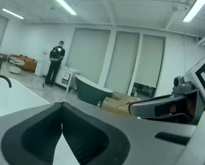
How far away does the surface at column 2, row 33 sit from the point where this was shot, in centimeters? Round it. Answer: 324 centimeters
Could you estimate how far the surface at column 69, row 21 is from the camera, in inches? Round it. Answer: 145 inches
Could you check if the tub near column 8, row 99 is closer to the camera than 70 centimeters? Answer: No
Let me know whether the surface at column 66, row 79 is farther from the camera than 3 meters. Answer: Yes
